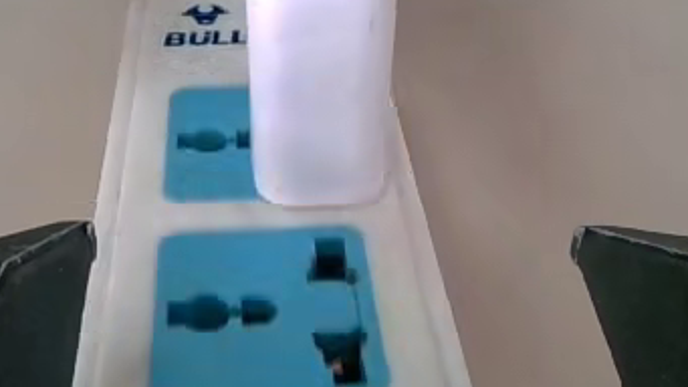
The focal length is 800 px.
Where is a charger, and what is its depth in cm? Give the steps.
Position in the image: (321, 31)
Edges: (247, 34), (394, 34)
Apparent span = 394 - 247 = 147 px
Real span ≈ 2.4 cm
Distance = focal length × real span / apparent span = 800 × 2.4 / 147 = 13.1 cm
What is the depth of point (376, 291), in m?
0.13
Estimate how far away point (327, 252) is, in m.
0.14
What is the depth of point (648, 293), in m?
0.09
